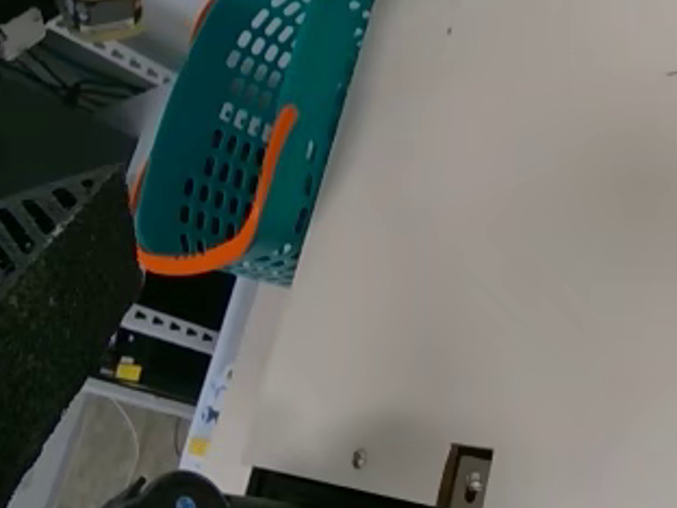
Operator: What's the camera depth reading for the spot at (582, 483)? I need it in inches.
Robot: 18.2 in.
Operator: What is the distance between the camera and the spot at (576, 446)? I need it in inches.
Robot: 18.7 in.
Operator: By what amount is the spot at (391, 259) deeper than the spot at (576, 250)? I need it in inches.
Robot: 5.8 in.
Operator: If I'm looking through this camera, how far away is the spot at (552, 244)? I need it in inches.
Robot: 21.2 in.
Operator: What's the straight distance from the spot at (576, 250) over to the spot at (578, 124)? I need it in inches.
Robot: 3.7 in.
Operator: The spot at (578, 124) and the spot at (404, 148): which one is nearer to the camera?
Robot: The spot at (578, 124).
